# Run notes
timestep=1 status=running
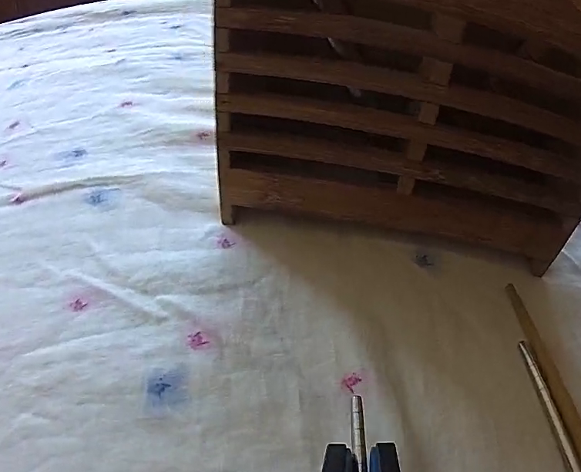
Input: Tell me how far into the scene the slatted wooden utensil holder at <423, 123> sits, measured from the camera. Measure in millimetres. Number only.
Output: 150
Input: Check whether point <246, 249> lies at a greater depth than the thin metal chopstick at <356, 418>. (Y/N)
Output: Y.
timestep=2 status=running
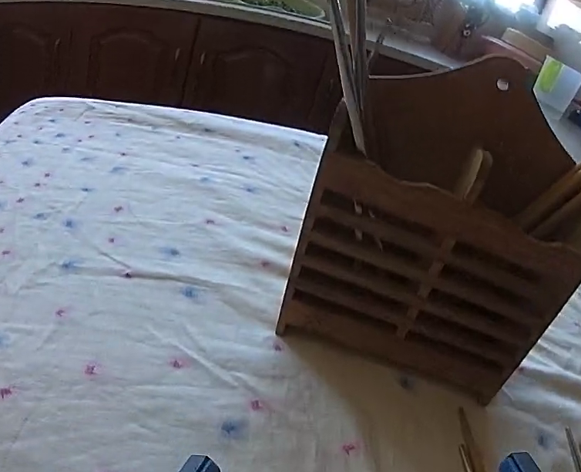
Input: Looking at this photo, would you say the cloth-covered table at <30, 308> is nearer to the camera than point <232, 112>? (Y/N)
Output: Y.
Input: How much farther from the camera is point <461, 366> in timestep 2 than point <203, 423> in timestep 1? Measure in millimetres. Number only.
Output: 126
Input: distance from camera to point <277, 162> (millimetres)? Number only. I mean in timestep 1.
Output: 174
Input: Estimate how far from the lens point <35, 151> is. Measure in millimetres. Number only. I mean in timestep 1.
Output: 223
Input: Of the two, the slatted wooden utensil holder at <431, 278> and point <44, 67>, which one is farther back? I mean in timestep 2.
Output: point <44, 67>
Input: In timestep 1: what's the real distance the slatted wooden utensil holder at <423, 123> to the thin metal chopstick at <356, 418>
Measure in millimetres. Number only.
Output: 96
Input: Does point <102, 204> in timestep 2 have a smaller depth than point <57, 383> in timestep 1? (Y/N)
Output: N.
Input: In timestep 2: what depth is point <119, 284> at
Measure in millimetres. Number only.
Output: 277
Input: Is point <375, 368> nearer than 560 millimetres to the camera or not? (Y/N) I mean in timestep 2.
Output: Y.
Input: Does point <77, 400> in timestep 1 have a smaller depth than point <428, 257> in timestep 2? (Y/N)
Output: Y.
